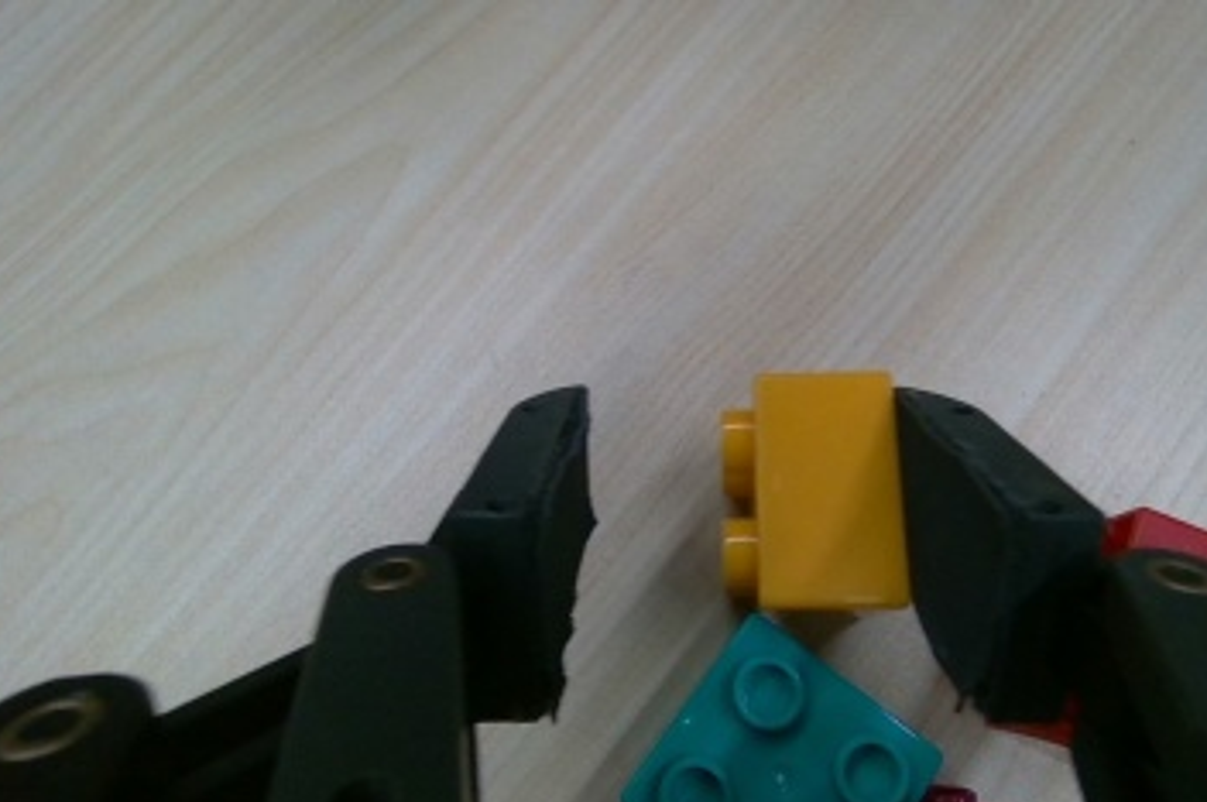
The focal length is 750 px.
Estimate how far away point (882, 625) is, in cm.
12.3
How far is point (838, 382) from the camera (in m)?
0.098
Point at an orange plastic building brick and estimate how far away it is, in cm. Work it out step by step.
Position in the image: (810, 447)
Opposite edges: (817, 375), (817, 608)
Size in the image = 608 - 375 = 233 px
Real size ≈ 3.0 cm
Depth = focal length · real size / size in the image = 750 · 3.0 / 233 = 9.7 cm
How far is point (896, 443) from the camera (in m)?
0.095
